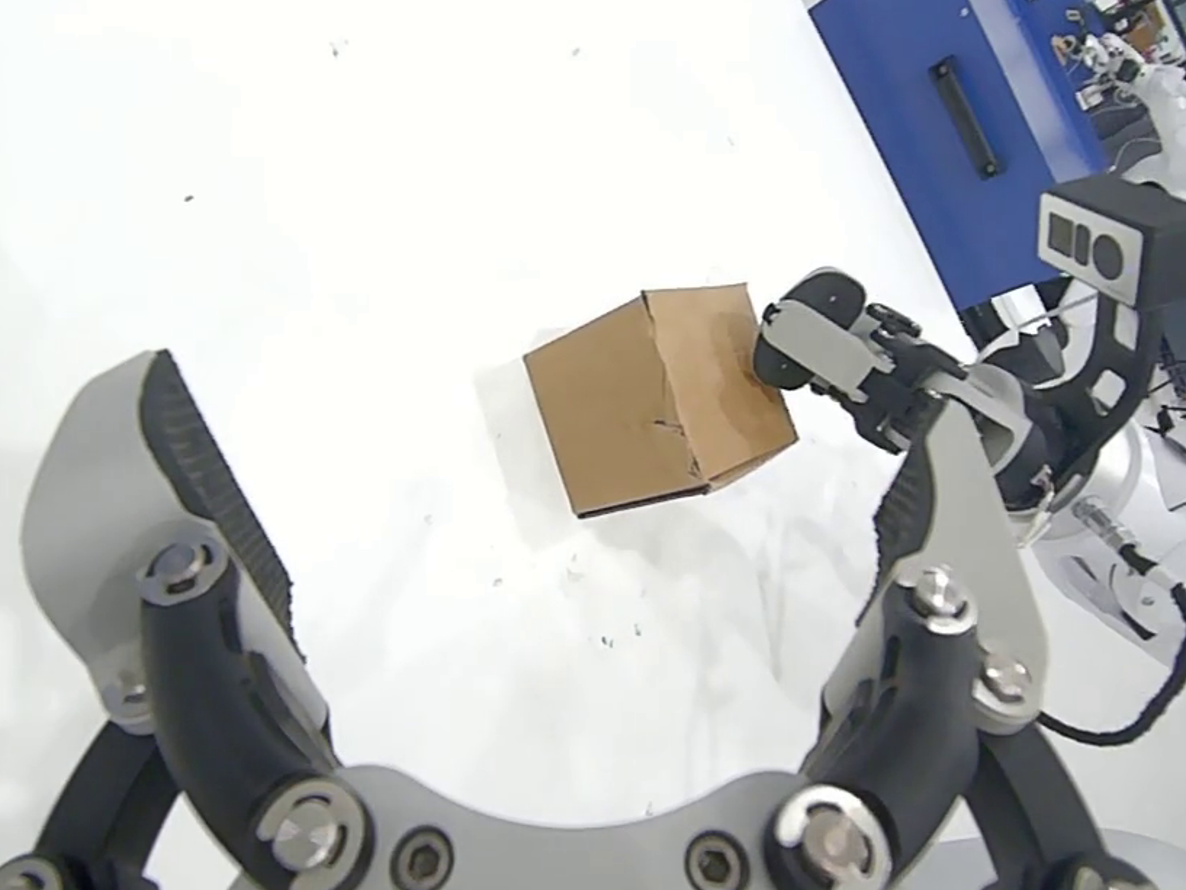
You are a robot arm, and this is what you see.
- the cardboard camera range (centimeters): 28.9
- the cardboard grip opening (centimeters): 9.8
